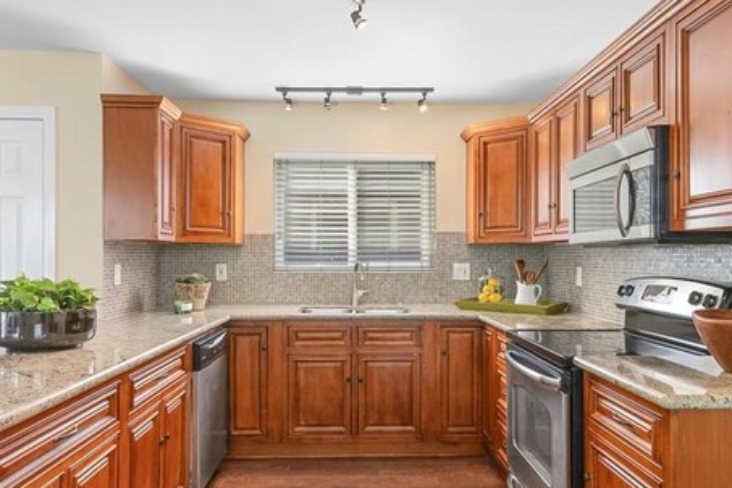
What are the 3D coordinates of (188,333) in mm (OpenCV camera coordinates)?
(-846, 428, 2446)

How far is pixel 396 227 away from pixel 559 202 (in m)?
1.34

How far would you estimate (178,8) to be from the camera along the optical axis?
2422mm

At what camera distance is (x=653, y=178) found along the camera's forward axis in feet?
5.84

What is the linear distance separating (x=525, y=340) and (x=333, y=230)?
6.34ft

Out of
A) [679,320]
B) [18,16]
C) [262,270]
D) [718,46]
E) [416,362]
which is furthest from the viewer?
[262,270]

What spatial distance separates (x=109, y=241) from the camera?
9.83ft

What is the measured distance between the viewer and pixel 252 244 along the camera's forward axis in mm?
3796

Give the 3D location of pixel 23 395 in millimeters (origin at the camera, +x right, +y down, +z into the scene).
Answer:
(-857, 379, 1294)

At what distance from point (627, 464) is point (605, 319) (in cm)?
156

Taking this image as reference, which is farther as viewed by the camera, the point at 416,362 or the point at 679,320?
the point at 416,362

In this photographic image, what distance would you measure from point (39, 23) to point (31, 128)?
63 centimetres

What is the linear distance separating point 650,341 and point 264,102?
296 cm

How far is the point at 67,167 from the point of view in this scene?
295 centimetres

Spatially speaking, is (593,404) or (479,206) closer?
(593,404)

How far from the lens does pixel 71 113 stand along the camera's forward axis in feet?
9.70

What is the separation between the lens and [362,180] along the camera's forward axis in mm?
3835

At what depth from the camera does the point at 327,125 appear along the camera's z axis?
381 cm

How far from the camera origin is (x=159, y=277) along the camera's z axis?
3.75 m

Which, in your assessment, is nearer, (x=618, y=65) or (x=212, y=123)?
(x=618, y=65)

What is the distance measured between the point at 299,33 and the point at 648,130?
1729mm

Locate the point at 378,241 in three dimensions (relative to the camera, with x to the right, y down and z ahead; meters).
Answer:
(0.10, -0.02, 3.83)

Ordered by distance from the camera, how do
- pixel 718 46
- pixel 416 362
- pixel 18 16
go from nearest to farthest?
1. pixel 718 46
2. pixel 18 16
3. pixel 416 362
